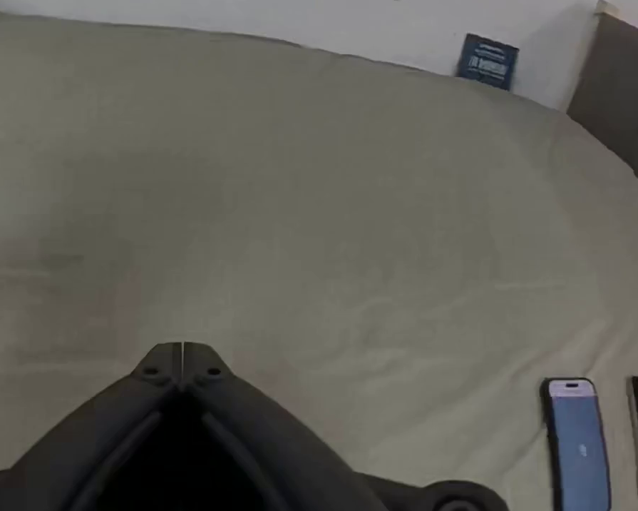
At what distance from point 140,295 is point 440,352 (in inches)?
10.68

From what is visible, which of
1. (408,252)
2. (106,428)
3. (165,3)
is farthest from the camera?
(165,3)

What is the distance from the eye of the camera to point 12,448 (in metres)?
0.201

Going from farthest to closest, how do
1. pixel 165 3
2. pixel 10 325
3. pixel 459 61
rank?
pixel 459 61, pixel 165 3, pixel 10 325

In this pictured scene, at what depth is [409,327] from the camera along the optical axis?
37.8cm

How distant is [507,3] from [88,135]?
3.579 ft

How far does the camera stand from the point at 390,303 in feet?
1.292

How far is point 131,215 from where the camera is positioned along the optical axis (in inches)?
14.98

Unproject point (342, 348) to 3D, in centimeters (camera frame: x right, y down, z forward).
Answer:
(2.2, 7.8, 34.6)

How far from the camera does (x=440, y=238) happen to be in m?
0.481

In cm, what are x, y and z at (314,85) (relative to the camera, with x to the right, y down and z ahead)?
(0.2, -32.1, 73.9)

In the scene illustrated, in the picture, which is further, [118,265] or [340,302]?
[340,302]

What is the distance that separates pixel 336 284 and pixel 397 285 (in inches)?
2.55

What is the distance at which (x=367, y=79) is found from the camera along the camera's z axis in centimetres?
83.5

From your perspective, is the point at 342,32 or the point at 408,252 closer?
the point at 408,252

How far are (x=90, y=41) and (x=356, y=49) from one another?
27.50 inches

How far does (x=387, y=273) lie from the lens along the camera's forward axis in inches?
16.55

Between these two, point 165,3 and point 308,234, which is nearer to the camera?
point 308,234

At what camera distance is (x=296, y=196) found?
47.1cm

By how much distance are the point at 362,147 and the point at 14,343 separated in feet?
1.675

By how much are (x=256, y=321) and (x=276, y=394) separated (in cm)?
6.7

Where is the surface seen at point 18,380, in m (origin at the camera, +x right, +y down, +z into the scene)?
(-0.208, 0.105, 0.234)

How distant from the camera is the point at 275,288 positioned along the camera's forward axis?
370 millimetres
